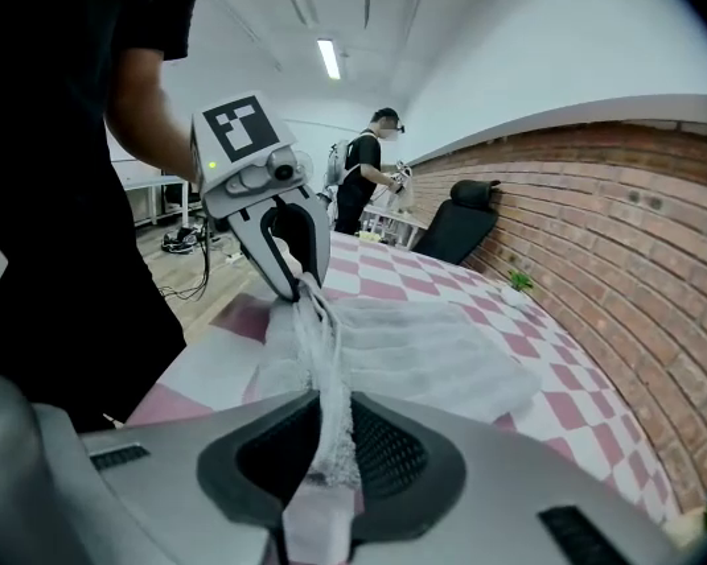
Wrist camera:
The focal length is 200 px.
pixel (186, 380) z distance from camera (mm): 111
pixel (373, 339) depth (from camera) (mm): 185
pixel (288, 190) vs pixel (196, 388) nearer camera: pixel (196, 388)
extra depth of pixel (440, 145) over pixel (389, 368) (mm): 1302
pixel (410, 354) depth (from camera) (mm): 179
